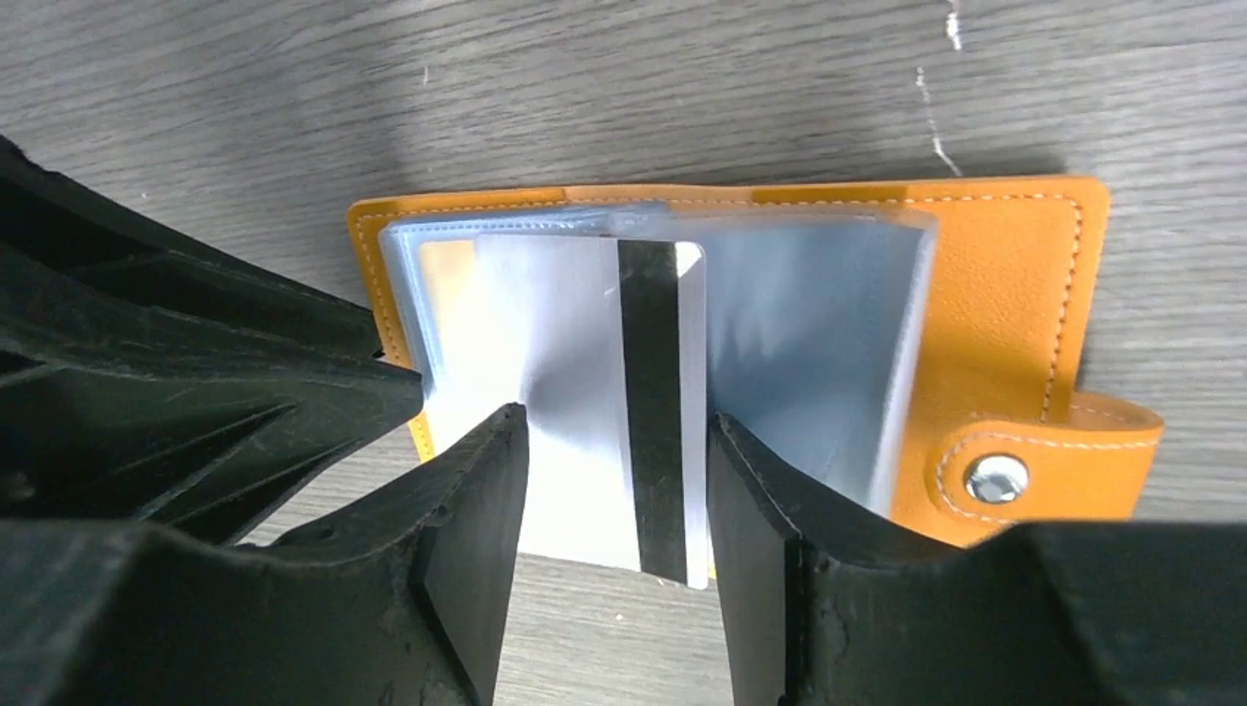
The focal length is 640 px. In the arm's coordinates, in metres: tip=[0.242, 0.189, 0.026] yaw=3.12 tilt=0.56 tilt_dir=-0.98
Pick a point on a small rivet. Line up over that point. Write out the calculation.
Small rivet: at (997, 477)
Going straight down, the gripper lands at: (614, 427)
Gap right in the image ≈ 0.079 m
Gap up in the image ≈ 0.008 m, ignoring height (the point only appears below the landing spot because of the viewpoint)
Image right, in the arm's axes = (cos(yaw), sin(yaw)) = (cos(3.12), sin(3.12)) = (-1.000, 0.022)
Image up, in the arm's axes = (-sin(yaw), cos(yaw)) = (-0.022, -1.000)
Move = gap right * image right + gap up * image up = 0.079 * (-1.000, 0.022) + 0.008 * (-0.022, -1.000) = (-0.079, -0.006) m
Target = tip + move = (0.242, 0.189) + (-0.079, -0.006) = (0.163, 0.183) m
Length of the move = sqrt((-0.079)^2 + (-0.006)^2) = 0.079 m
Already lined up (within 0.02 m)? 0.079 >= 0.02, so no
